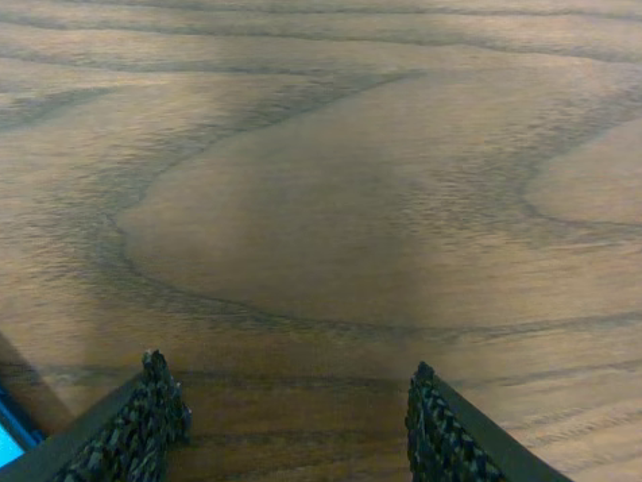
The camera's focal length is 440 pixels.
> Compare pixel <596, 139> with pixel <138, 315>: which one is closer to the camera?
pixel <138, 315>
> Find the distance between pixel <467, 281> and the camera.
0.121 m
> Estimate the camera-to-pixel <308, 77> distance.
0.129 m
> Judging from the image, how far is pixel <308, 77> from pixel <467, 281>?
0.074 m
